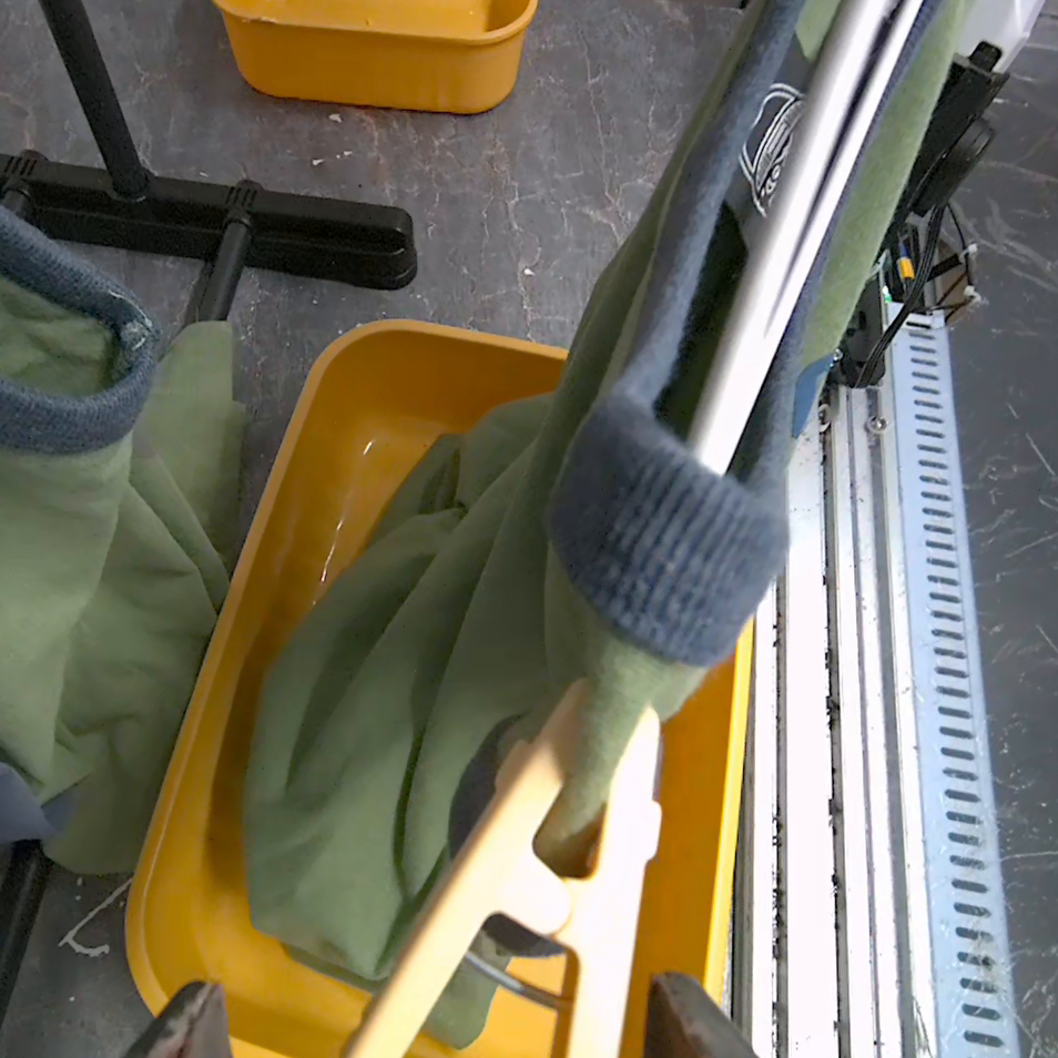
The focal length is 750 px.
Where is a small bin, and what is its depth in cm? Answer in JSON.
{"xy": [363, 39], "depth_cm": 54.1}
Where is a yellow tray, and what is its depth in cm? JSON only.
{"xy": [407, 380], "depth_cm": 44.4}
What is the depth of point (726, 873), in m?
0.317
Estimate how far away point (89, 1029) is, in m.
0.357
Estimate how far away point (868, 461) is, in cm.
47.6
